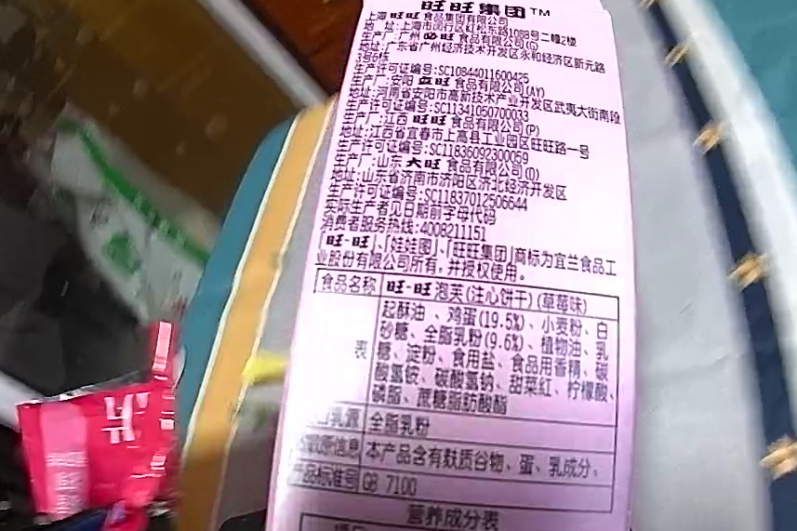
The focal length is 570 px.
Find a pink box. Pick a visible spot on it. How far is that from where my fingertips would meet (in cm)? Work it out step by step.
Where the fingertips would meet: at (428, 483), depth ≈ 12.9 cm
Pink box: at (460, 324), depth ≈ 8.0 cm
Forward = object depth - fingertip depth = 8.0 - 12.9 = -4.9 cm
Right of the fingertips ≈ 0.4 cm
Down from the fingertips ≈ -3.7 cm
Distance = sqrt(forward^2 + right^2 + down^2) = sqrt((-4.9)^2 + 0.4^2 + (-3.7)^2) = 6.2 cm
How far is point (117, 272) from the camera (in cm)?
109.7
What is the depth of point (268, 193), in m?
0.516
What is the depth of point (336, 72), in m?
1.246
